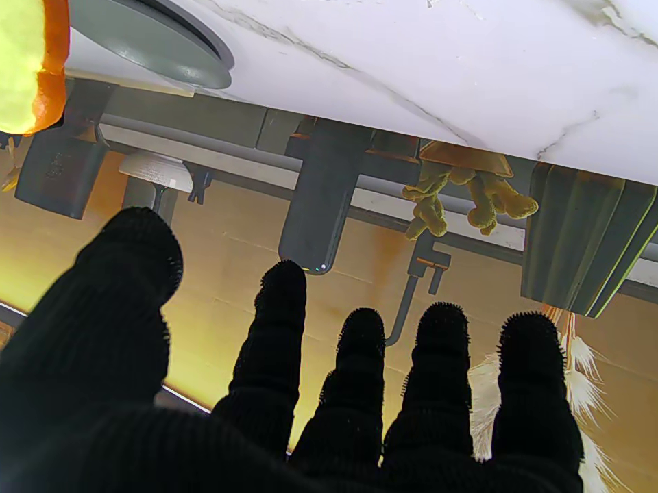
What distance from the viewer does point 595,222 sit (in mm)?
407

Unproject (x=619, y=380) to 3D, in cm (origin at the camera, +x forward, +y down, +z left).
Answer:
(39.4, 14.7, -31.8)

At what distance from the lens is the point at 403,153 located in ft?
1.64

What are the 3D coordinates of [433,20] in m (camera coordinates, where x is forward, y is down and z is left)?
(0.239, -0.144, -0.067)

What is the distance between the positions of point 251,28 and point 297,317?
0.982 feet

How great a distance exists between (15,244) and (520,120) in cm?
89.2

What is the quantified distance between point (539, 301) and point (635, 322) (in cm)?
9.6

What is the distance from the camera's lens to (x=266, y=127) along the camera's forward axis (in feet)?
1.88

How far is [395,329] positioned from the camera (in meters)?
0.49

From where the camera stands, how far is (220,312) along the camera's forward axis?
0.59 m

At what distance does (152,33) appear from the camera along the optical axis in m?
0.38

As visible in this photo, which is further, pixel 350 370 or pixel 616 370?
pixel 616 370

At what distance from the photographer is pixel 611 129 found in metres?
0.30

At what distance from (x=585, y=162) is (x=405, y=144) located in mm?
208

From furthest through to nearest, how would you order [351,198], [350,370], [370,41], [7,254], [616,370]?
[7,254] > [351,198] > [616,370] > [370,41] > [350,370]

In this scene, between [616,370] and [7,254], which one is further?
[7,254]

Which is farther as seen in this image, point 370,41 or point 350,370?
point 370,41

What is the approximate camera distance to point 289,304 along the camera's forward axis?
5.20 inches

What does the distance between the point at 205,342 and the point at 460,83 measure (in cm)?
50.8

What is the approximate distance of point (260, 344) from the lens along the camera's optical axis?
0.12 meters

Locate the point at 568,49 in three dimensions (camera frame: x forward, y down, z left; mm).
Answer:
(222, -118, -144)

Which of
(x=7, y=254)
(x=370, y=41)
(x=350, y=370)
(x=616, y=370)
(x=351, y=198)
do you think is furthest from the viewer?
(x=7, y=254)

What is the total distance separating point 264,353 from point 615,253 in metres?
0.44
